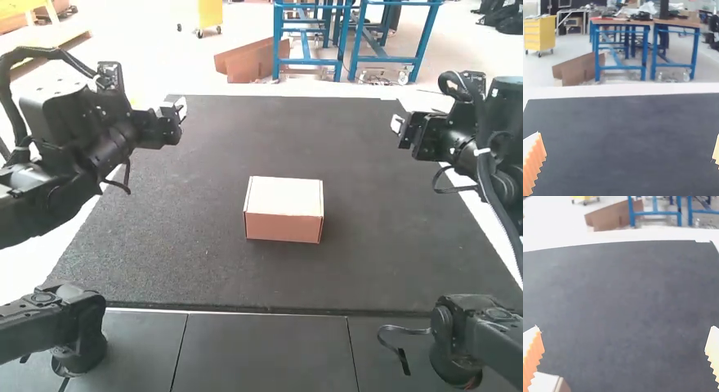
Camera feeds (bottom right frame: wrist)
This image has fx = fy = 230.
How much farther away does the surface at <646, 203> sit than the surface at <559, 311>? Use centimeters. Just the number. 348.0
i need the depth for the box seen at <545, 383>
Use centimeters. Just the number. 32.5
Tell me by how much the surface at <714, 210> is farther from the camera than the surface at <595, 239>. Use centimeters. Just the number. 186.5
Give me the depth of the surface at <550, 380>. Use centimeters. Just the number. 32.8
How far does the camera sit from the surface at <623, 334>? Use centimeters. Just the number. 52.3
